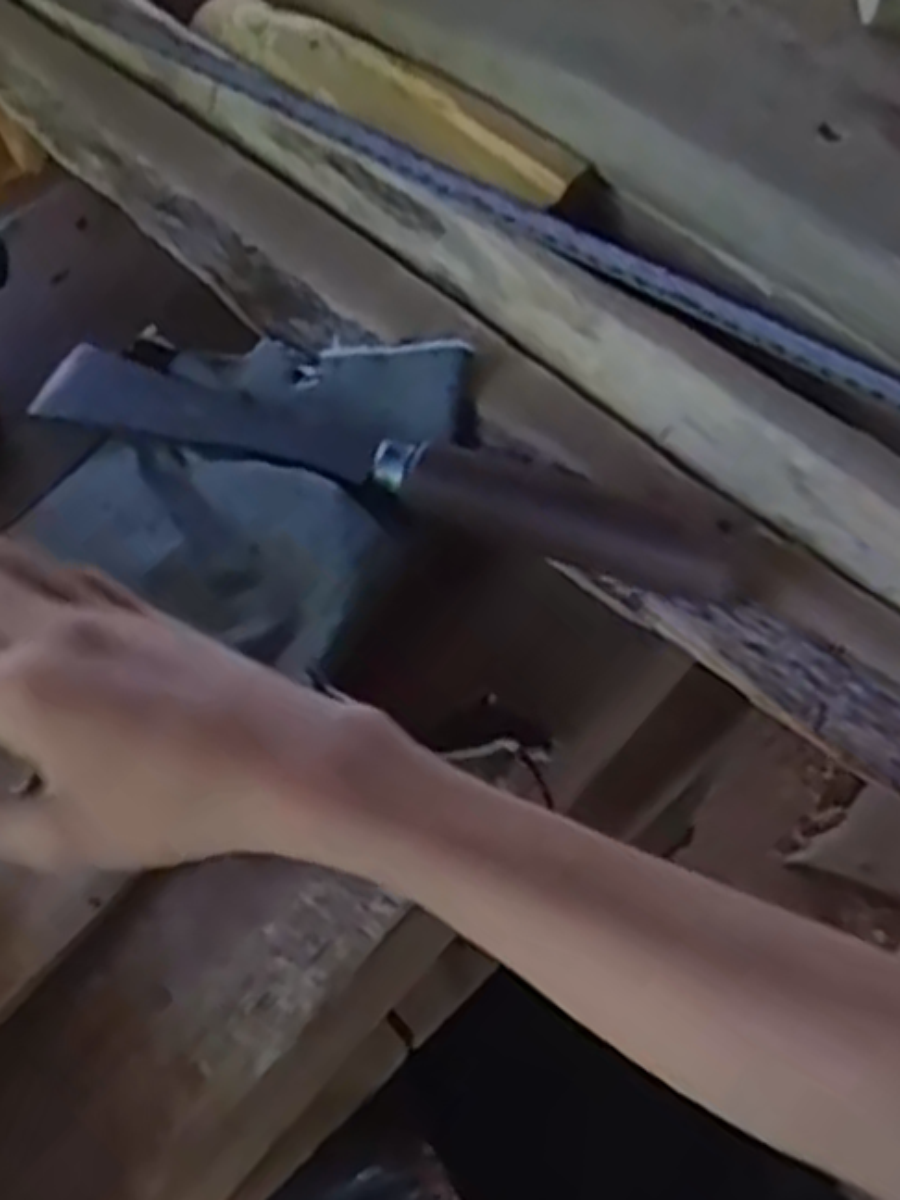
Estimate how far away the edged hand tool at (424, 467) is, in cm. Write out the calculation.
Edges: (49, 375), (740, 567)
Real size across the view ~ 25.7 cm
Size in pixels = sqrt((740 - 49)**2 + (567 - 375)**2) = 717 px
Focal length ~ 1250 px
Distance from the camera = focal length * real size / size in pixels = 1250 * 25.7 / 717 = 44.8 cm
